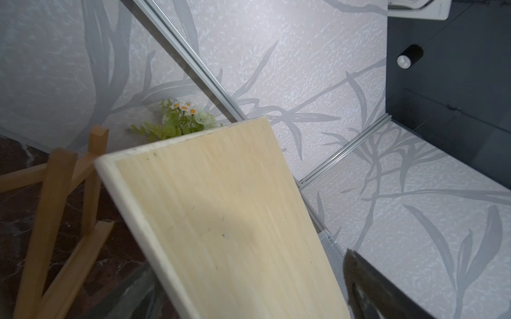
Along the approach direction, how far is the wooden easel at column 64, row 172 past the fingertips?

Still 0.094 m.

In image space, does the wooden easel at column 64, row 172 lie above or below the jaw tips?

In the shot, the wooden easel at column 64, row 172 is above the jaw tips.

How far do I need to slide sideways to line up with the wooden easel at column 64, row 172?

My estimate is 0.193 m left.

